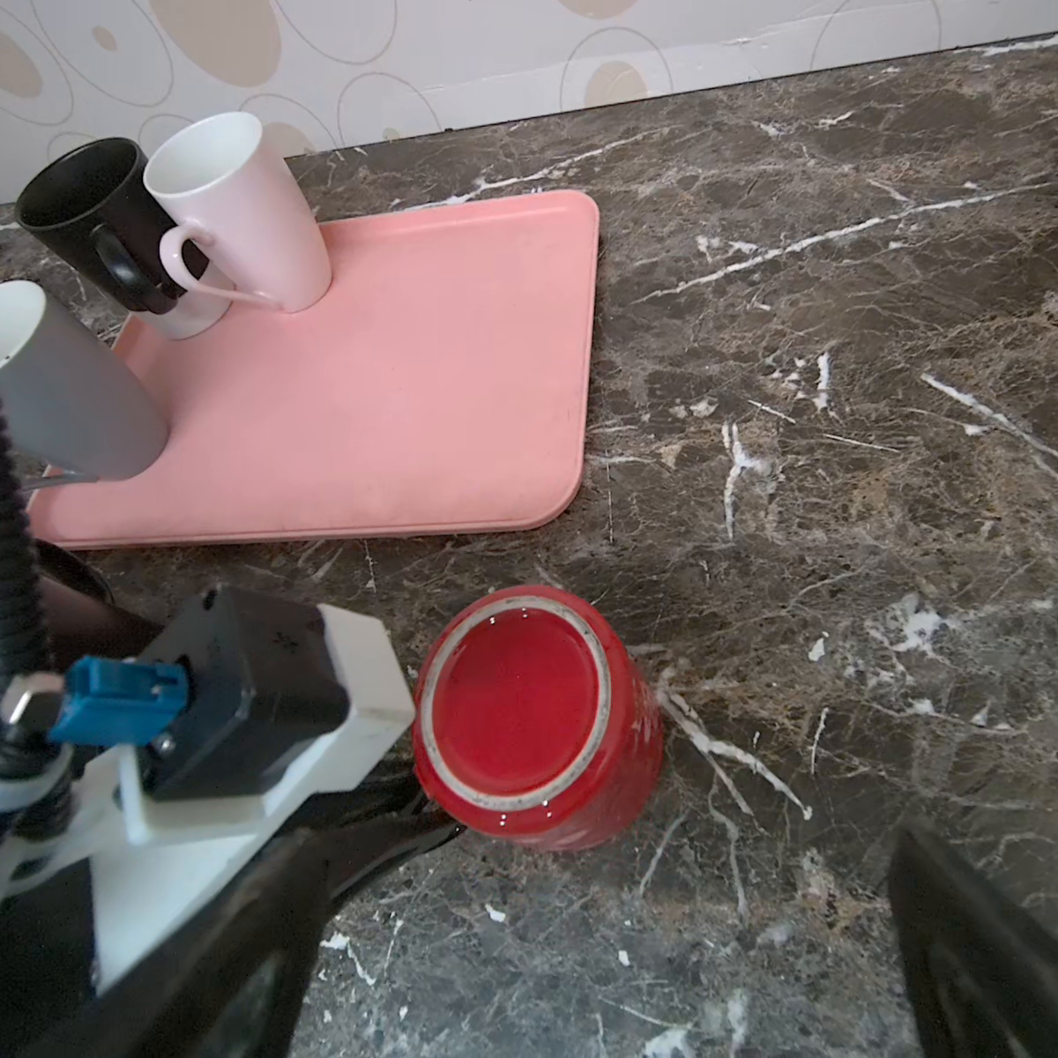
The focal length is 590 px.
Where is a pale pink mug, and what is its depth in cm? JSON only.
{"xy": [234, 200], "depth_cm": 37.0}
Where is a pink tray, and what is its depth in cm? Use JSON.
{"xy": [387, 413], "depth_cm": 39.1}
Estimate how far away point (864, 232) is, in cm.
39.4
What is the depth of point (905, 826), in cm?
24.4
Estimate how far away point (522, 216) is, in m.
0.455
